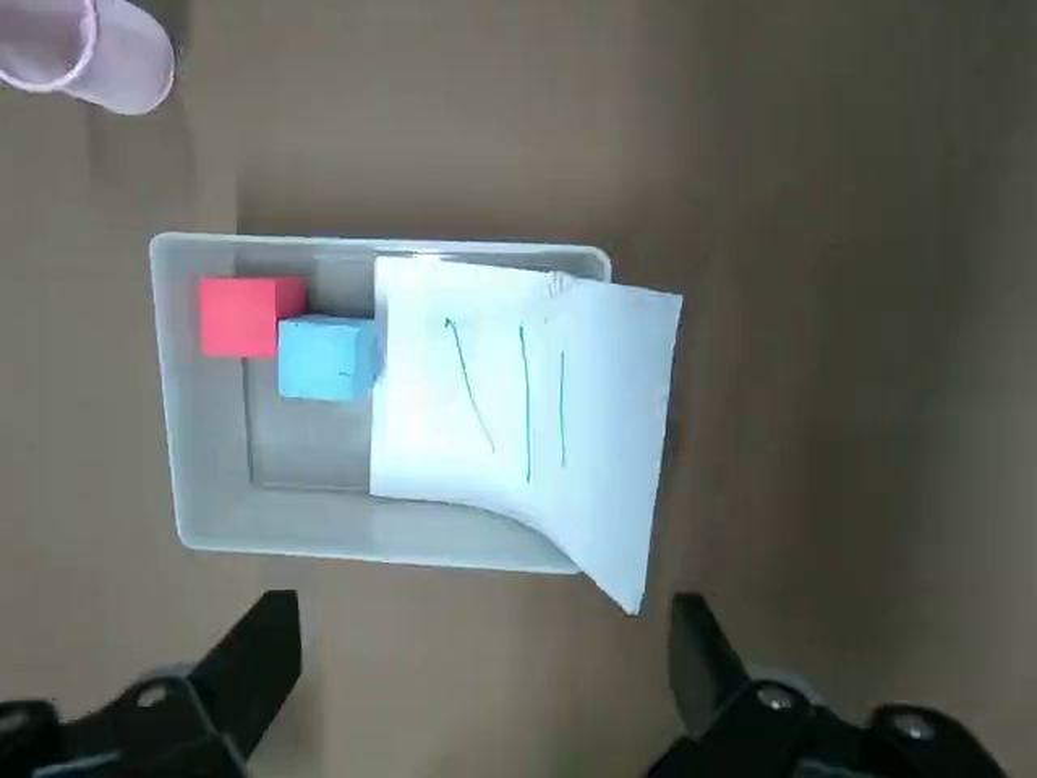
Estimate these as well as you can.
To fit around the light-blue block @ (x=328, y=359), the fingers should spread 76 millimetres.
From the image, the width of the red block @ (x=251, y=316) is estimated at 66 millimetres.
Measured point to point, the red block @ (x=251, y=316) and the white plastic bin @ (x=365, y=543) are 197 millimetres apart.
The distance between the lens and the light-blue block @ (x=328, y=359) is 489 millimetres.
